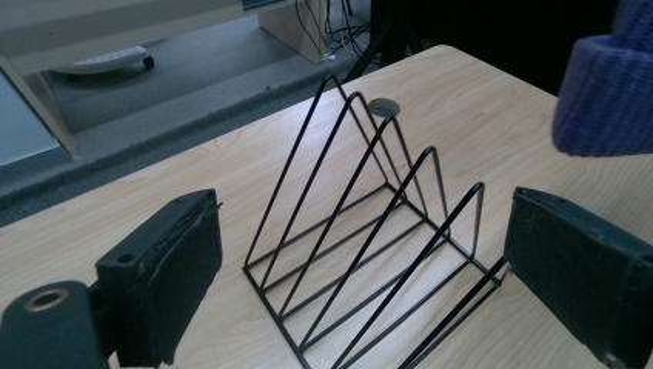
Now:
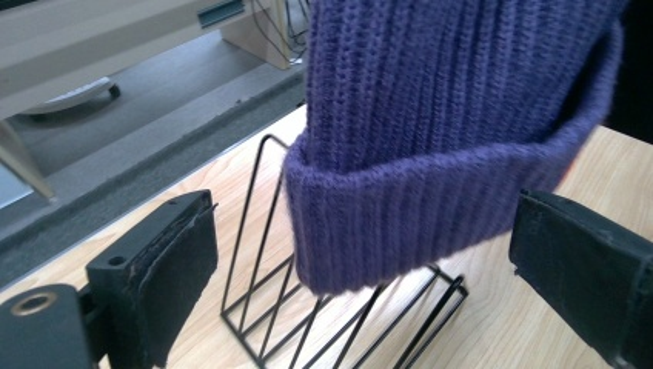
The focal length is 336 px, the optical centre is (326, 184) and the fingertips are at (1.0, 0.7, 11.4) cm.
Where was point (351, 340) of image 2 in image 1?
[379, 312]
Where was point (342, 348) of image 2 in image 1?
[368, 319]
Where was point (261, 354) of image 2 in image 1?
[281, 312]
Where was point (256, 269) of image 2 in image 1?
[289, 226]
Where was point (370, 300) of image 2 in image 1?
[403, 274]
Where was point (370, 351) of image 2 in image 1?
[395, 325]
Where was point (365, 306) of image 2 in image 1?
[397, 280]
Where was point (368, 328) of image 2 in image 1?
[395, 302]
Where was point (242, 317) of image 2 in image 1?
[266, 273]
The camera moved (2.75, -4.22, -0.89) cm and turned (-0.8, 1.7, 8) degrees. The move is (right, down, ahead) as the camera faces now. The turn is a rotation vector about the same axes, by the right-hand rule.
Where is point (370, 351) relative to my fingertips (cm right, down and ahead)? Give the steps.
Same point in image 1: (395, 325)
Lens distortion: small
Without the rotation = (395, 325) rotated by (0.8, -1.7, -8) degrees = (403, 309)
Disparity in y = 309 − 351 = -42 px
Pixels from centre = 309 − 184 = 125 px
Depth = (focal length × move down − pixels from centre × move ahead) ÷ disparity = (336 × (-4.22) − 125 × (-0.89)) ÷ (-42) = (-1417.92 − (-111.25)) ÷ (-42) = -1306.67 ÷ (-42) = 31.1 cm
Right of the camera = (x − centre x) × depth ÷ focal length = (370 − 326) × 31.1 ÷ 336 = 4.1 cm
Down from the camera = (y − centre y) × depth ÷ focal length = (351 − 184) × 31.1 ÷ 336 = 15.5 cm
Offset = (right, down, depth) − fingertips = (4.1, 15.5, 31.1) − (1.0, 0.7, 11.4) = (3.1, 14.8, 19.7) cm
Between the fingers? no
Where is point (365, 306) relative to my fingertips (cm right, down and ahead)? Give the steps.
Same point in image 1: (397, 280)
Lens distortion: small
Without the rotation = (397, 280) rotated by (0.8, -1.7, -8) degrees = (399, 264)
Disparity in y = 264 − 306 = -42 px
Pixels from centre = 264 − 184 = 80 px
Depth = (focal length × move down − pixels from centre × move ahead) ÷ disparity = (336 × (-4.22) − 80 × (-0.89)) ÷ (-42) = (-1417.92 − (-71.2)) ÷ (-42) = -1346.72 ÷ (-42) = 32.1 cm
Right of the camera = (x − centre x) × depth ÷ focal length = (365 − 326) × 32.1 ÷ 336 = 3.7 cm
Down from the camera = (y − centre y) × depth ÷ focal length = (306 − 184) × 32.1 ÷ 336 = 11.7 cm
Offset = (right, down, depth) − fingertips = (3.7, 11.7, 32.1) − (1.0, 0.7, 11.4) = (2.7, 11.0, 20.7) cm
Between the fingers? no
